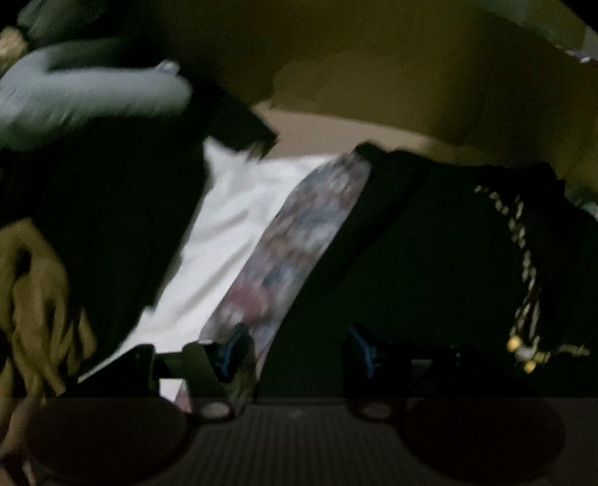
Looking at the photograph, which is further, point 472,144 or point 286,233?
point 472,144

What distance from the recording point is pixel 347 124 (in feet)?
1.191

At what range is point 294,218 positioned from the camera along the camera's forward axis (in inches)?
8.21

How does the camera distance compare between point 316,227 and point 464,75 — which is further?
point 464,75

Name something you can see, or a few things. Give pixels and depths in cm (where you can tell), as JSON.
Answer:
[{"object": "black garment", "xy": [430, 261], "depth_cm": 20.4}, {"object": "white sheet", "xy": [224, 239], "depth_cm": 22.1}, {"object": "braided drawstring", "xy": [527, 276], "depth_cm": 17.8}, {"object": "grey-green garment", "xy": [82, 93]}, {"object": "bear-print fabric", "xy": [295, 254], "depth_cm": 19.6}, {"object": "olive-yellow crumpled cloth", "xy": [34, 299]}]

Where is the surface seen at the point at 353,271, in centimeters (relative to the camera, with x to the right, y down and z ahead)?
(4.3, 0.4, 20.7)

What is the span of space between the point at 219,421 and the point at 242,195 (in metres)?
0.212

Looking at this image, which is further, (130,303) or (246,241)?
(246,241)

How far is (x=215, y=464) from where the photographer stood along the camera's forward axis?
41mm

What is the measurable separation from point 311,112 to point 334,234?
0.889 feet

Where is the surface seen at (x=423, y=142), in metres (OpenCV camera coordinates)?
(0.178, -0.173, 0.334)

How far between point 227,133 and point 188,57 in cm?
18.2

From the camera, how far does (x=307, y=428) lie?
0.053 meters

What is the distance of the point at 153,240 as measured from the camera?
19.3 cm

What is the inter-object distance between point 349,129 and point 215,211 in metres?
0.243

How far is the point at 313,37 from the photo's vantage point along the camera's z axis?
273 mm

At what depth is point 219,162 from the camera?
9.52 inches

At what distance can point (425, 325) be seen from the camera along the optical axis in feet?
0.605
